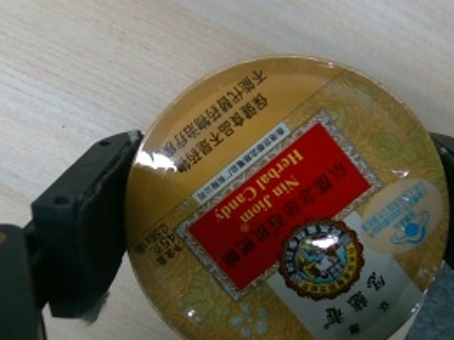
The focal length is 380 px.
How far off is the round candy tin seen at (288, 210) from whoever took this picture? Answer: 2.7in
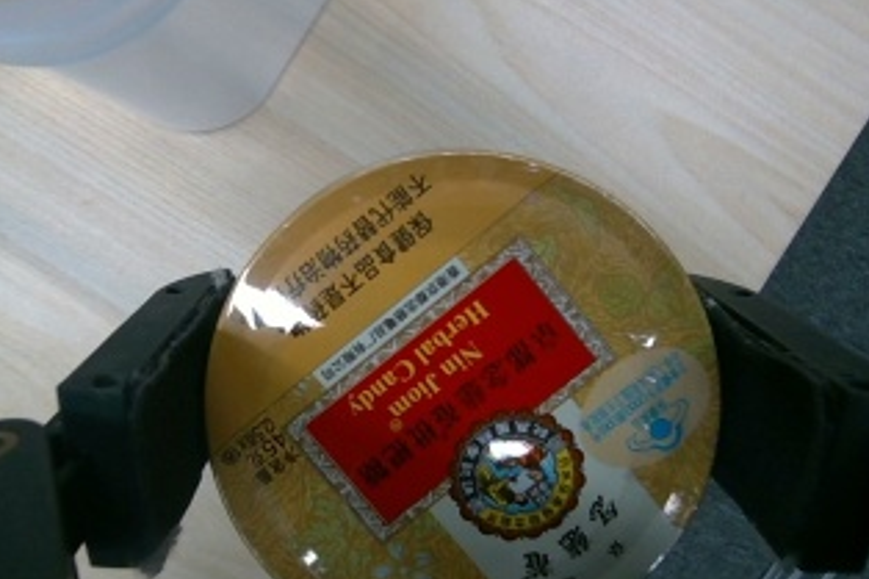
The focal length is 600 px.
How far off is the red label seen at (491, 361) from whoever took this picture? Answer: 2.7in
